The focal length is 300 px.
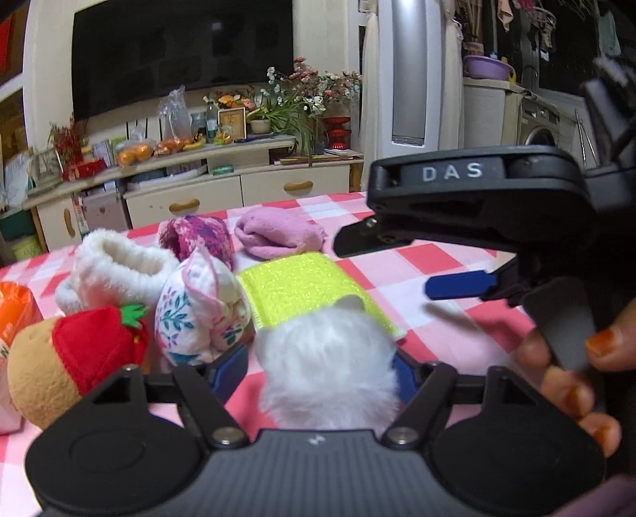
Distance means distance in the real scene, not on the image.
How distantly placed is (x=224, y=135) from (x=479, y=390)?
4.391 ft

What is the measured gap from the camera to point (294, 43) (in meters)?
1.196

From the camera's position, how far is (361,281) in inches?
10.36

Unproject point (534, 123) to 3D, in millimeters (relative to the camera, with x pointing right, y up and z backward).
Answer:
(1319, 932, -1234)

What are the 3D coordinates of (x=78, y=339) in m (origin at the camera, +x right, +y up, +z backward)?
(-0.125, -0.032, -0.117)

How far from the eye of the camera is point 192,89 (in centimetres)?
114.7

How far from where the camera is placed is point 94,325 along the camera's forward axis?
12.9cm

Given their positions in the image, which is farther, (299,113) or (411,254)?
(299,113)

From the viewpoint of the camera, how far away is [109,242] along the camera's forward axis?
154 mm

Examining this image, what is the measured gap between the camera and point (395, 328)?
20.8cm

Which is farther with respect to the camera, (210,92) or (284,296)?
(210,92)

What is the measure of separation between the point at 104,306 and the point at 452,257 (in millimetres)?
317

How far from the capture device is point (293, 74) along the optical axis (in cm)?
123.3

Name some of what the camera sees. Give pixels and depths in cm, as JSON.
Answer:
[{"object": "white fluffy ball", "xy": [330, 370], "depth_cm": 10.9}, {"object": "desk", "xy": [417, 259], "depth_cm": 29.4}]

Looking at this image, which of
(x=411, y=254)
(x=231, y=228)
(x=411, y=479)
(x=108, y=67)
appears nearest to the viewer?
(x=411, y=479)

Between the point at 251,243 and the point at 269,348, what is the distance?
7.38 inches

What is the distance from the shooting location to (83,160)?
1.051 meters

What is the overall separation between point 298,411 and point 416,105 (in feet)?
4.716
